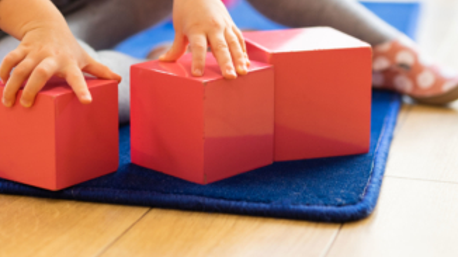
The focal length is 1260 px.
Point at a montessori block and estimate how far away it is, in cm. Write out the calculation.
Position in the image: (201, 120)
Edges: (132, 114), (271, 125)
Apparent size = sqrt((271 - 132)^2 + (125 - 114)^2) = 139 px
Physical size ≈ 12.1 cm
Depth = focal length * physical size / apparent size = 1260 * 12.1 / 139 = 109.7 cm
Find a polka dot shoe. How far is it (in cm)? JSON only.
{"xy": [415, 75], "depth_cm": 131.5}
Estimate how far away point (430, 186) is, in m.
1.100
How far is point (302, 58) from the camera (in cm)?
112.3
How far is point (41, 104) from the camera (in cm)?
105.1
